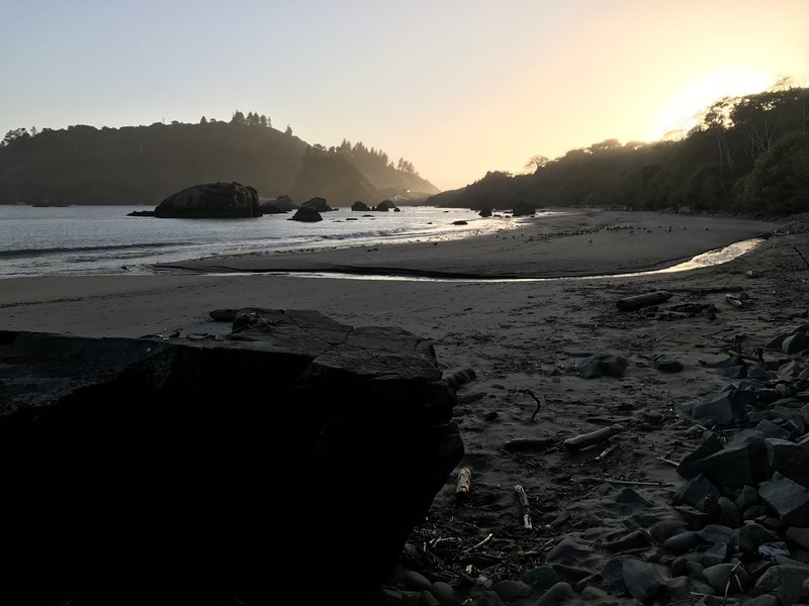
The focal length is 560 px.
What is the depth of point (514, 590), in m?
2.725
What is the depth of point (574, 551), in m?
2.973
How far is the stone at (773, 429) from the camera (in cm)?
379.5
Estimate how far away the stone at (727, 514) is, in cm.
302.9
